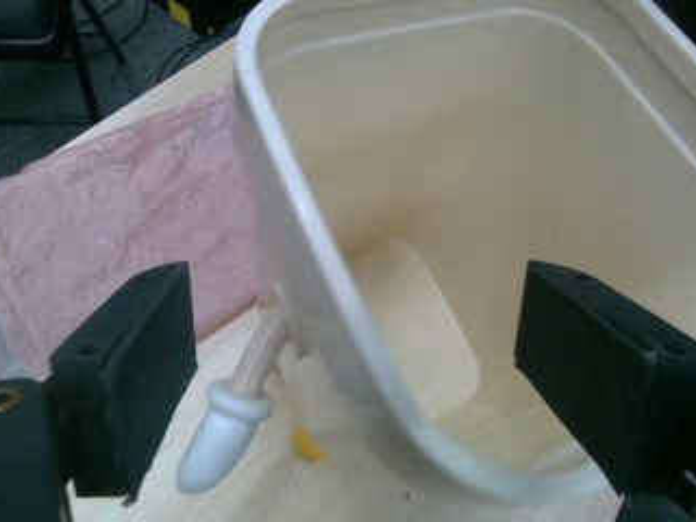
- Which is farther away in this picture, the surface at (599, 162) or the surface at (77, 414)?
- I'd go with the surface at (599, 162).
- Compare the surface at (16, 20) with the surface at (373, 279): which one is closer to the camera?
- The surface at (373, 279) is nearer.
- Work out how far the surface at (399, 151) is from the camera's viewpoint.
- Depth: 27.9 cm.
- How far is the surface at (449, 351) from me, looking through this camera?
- The surface at (449, 351) sits about 39.8 cm away.
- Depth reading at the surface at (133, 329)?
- 7.1 cm from the camera.
